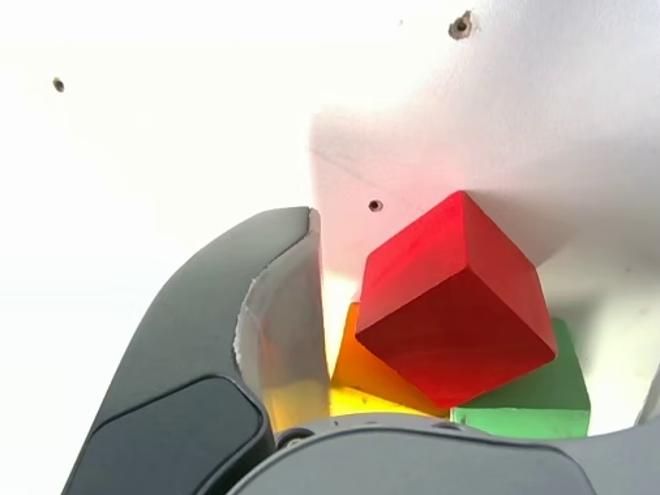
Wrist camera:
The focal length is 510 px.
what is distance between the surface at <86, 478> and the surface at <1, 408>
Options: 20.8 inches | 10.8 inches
10.8 inches

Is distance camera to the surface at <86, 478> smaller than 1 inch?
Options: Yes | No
No

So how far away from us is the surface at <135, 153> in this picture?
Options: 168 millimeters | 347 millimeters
168 millimeters

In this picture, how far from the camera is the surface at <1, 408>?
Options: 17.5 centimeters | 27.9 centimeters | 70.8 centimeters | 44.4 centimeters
27.9 centimeters

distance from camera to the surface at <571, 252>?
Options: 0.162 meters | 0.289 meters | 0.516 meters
0.162 meters

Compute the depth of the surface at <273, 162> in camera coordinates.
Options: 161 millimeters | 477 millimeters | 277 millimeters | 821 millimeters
161 millimeters

